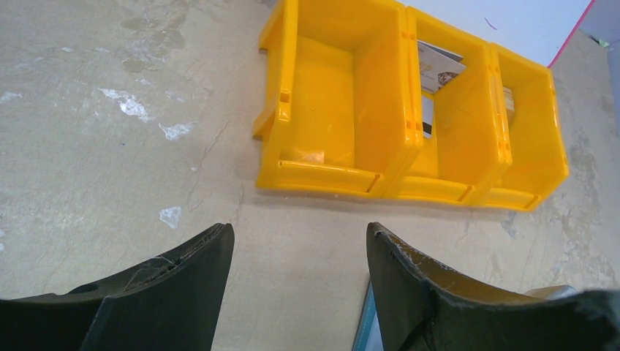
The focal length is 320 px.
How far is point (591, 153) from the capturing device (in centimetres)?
56.1

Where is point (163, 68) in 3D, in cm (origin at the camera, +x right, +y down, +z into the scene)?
(-12.7, -9.2, 26.2)

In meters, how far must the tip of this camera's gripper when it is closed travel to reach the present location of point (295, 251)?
0.141

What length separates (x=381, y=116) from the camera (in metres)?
0.293

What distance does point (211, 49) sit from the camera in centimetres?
28.4

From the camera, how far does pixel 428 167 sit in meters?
0.371

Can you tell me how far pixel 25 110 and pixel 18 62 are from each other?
1.38 inches

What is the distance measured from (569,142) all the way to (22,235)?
0.719 metres

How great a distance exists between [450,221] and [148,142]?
1.081 feet

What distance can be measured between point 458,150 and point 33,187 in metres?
0.383

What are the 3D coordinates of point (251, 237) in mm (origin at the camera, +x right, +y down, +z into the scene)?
(-54, 50, 267)

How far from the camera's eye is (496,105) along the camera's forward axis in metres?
0.327

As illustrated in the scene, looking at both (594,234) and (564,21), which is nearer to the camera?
(564,21)

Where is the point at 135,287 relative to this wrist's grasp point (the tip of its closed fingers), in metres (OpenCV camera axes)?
(-0.034, 0.000, -0.076)

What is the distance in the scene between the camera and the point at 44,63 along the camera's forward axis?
226 mm

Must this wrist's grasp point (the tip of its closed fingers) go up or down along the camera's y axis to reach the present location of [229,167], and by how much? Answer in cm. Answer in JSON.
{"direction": "up", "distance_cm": 3.4}

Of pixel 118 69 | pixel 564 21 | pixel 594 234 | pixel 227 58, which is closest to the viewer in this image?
pixel 118 69

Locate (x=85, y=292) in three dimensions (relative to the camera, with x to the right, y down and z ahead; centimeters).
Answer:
(-5.1, 2.5, 6.9)

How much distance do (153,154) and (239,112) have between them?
8.1cm

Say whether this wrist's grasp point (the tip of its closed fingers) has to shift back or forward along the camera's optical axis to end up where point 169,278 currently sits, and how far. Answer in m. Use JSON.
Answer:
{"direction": "back", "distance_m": 0.066}

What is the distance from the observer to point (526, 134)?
391 millimetres

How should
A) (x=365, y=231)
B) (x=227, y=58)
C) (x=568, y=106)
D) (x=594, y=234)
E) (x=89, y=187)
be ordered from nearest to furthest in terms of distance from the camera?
(x=89, y=187) < (x=227, y=58) < (x=365, y=231) < (x=594, y=234) < (x=568, y=106)

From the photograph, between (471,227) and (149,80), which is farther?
(471,227)

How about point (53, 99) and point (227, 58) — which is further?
point (227, 58)

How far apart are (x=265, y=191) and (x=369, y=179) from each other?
0.093 meters

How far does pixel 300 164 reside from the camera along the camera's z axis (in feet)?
0.829

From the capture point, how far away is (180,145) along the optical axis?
25.6 cm
